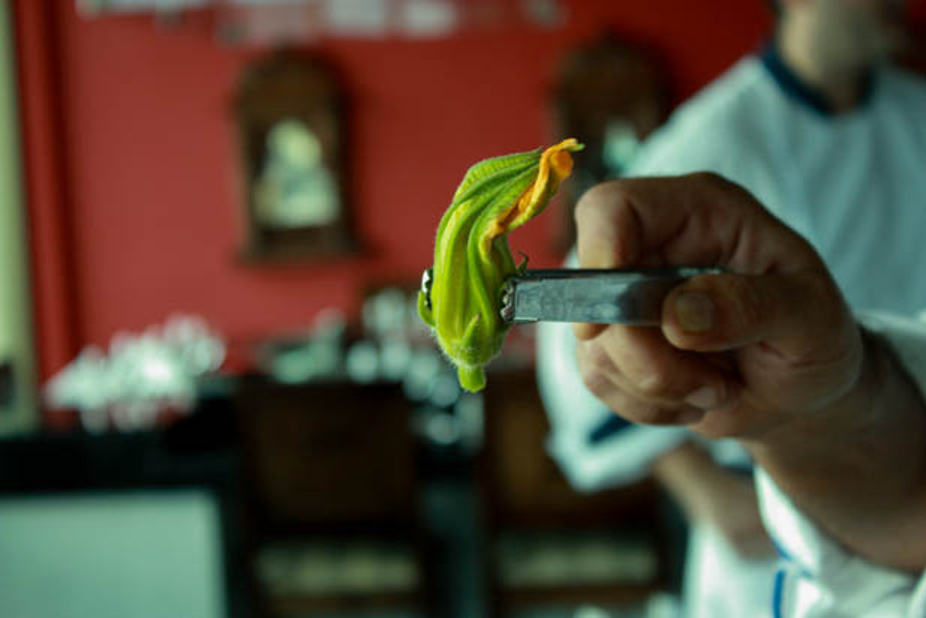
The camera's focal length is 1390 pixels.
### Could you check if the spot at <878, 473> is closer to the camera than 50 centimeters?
no

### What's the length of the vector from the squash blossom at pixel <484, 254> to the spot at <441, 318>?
3.0 centimeters

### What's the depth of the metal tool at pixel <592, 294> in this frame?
46.9 centimeters

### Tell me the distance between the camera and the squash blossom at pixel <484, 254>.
47.0 centimeters

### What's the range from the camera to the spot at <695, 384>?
56.1 centimeters

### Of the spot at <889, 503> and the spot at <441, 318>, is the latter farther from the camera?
no

